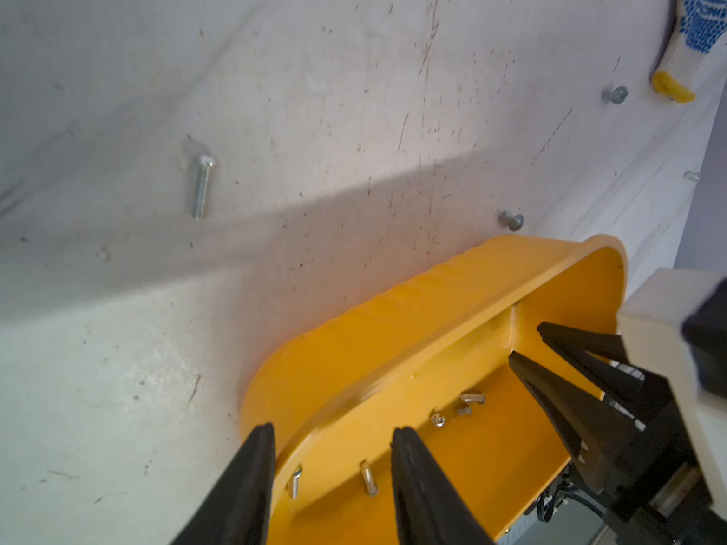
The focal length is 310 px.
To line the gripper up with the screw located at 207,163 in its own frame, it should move 4.9 centimetres to the left and 6.7 centimetres up.
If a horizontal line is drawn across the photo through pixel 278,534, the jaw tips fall above it.
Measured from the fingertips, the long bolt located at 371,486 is 13.6 centimetres away.
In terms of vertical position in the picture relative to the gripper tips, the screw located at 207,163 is further up.
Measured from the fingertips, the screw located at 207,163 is 10.3 centimetres away.
